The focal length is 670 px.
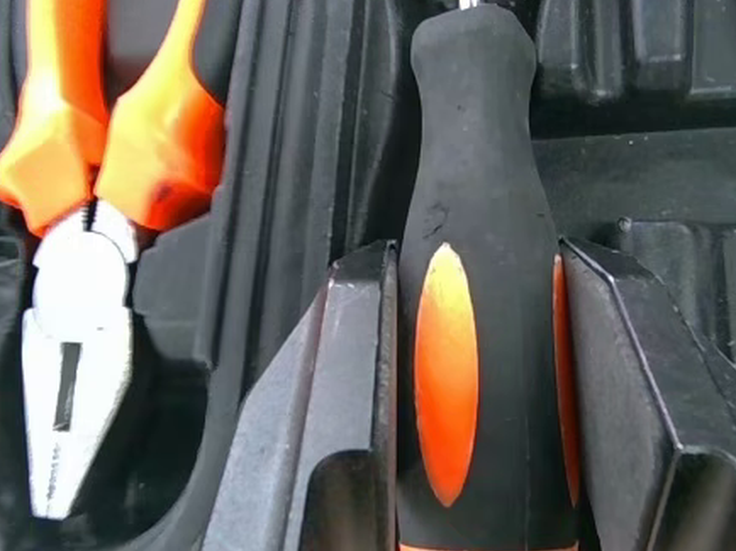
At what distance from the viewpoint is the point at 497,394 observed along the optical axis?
0.08 meters

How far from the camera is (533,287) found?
0.08 m

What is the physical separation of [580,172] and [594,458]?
58 mm

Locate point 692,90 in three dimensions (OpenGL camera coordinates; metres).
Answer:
(0.054, 0.031, -0.106)

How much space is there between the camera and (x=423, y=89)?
0.11 m

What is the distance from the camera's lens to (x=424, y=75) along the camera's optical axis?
4.39 inches

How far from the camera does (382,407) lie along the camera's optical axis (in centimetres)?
6.4

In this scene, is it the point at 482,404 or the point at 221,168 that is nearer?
the point at 482,404

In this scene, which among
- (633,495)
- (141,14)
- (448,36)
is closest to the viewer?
(633,495)

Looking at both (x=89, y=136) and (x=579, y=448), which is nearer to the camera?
(x=579, y=448)

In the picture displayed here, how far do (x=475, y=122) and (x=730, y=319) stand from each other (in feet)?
0.16

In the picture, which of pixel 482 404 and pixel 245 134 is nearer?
pixel 482 404

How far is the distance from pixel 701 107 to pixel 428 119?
0.151 ft

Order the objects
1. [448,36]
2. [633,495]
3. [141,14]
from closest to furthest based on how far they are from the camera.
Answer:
[633,495] < [448,36] < [141,14]

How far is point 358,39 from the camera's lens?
112 mm

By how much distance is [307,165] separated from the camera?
0.353 feet

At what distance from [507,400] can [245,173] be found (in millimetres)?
58

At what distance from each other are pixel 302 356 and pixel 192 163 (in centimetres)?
6.0

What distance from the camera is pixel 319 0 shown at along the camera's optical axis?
0.373 ft

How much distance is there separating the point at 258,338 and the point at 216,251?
0.051 feet

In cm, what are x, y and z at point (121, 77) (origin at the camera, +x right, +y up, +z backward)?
(-5.0, 4.0, -13.7)

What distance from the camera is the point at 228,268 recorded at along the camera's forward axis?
4.26 inches

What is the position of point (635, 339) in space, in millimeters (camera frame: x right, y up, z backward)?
(27, -7, -66)
